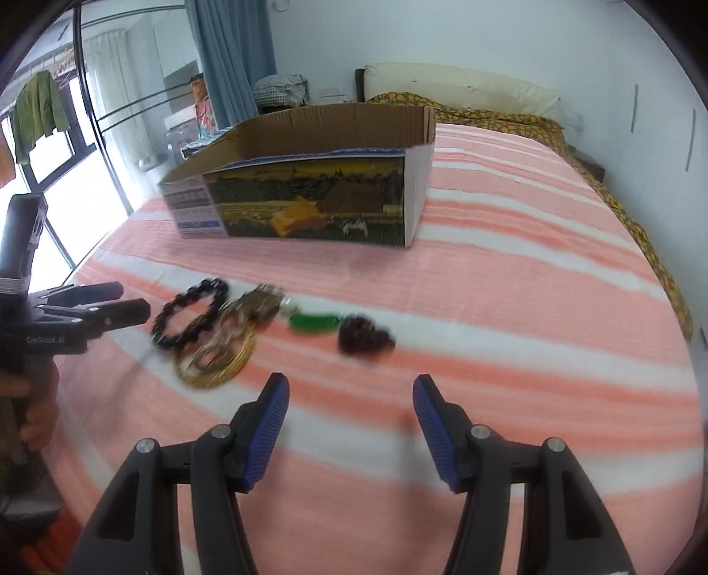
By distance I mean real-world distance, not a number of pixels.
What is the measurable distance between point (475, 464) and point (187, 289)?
0.25 metres

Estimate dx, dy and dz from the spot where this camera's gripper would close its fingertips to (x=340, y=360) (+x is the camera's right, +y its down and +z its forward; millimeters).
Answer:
(-6, -4, 30)

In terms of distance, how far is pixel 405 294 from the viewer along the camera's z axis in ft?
0.61

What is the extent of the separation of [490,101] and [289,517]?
244.9 centimetres

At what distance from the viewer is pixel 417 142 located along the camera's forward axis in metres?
0.31

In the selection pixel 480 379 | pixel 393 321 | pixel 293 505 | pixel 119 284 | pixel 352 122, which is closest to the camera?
pixel 293 505

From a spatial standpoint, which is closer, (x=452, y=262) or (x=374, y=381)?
(x=374, y=381)

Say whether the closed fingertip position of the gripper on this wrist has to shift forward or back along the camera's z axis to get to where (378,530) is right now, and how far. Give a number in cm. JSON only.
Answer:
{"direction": "back", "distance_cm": 3.6}

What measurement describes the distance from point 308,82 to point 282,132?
2427mm

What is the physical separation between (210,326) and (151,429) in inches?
3.46

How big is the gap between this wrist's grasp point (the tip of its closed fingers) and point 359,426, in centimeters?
2.6

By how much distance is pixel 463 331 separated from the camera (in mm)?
161

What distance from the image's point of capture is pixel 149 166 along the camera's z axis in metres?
2.04

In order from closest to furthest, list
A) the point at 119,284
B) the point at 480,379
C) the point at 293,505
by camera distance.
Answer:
1. the point at 293,505
2. the point at 480,379
3. the point at 119,284

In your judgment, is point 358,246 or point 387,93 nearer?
point 358,246

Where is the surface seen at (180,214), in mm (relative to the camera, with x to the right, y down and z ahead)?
(-195, -105, 258)

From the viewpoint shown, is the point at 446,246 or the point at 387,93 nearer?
the point at 446,246

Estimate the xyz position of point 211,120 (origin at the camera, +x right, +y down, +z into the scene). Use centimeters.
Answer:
(-94.6, -127.0, 136.5)

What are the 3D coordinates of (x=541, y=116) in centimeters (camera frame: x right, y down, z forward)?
(154.0, -151.8, 135.9)

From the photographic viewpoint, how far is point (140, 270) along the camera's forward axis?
0.26m

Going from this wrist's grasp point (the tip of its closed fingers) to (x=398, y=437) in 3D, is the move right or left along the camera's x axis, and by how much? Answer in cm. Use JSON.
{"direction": "right", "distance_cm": 2.4}

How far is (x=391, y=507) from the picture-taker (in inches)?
3.97

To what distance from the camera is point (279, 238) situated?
0.25 metres

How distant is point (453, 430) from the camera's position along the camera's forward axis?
7.6cm

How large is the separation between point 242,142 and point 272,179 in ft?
0.80

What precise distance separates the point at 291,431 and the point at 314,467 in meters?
0.02

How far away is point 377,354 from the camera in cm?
15.8
